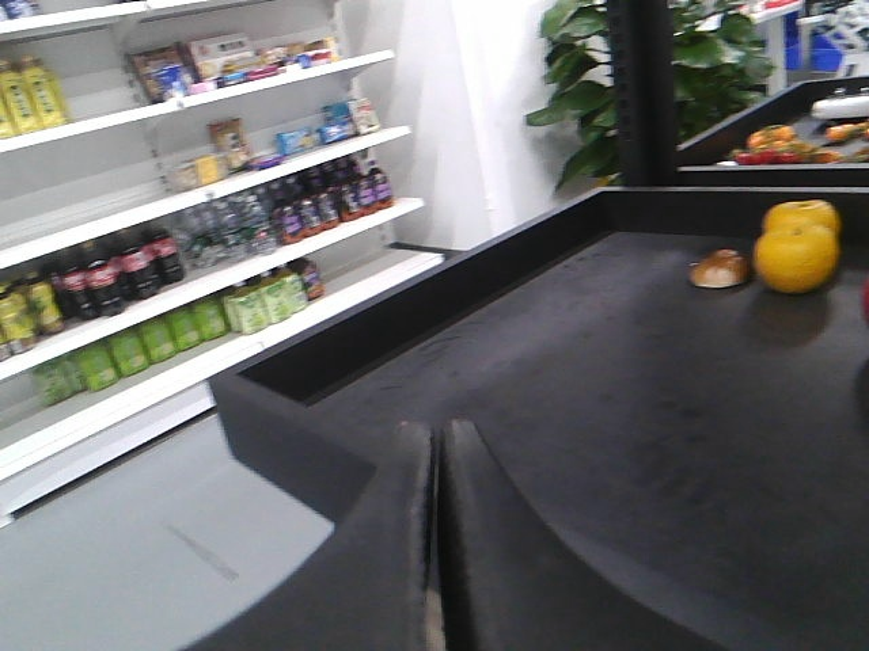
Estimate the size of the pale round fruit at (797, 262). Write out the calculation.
Physical size ≈ 7.6 cm
Opposite edges: (791, 226), (802, 292)
Size in the image = sqrt((802 - 791)^2 + (292 - 226)^2) = 67 px
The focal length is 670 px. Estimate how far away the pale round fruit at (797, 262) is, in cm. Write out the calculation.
Distance from the camera = focal length * physical size / size in the image = 670 * 7.6 / 67 = 76.0 cm
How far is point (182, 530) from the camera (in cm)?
177.3
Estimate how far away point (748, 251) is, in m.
0.912
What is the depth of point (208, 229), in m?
2.539
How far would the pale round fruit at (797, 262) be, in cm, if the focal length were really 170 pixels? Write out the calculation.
Distance from the camera = focal length * physical size / size in the image = 170 * 7.6 / 67 = 19.3 cm
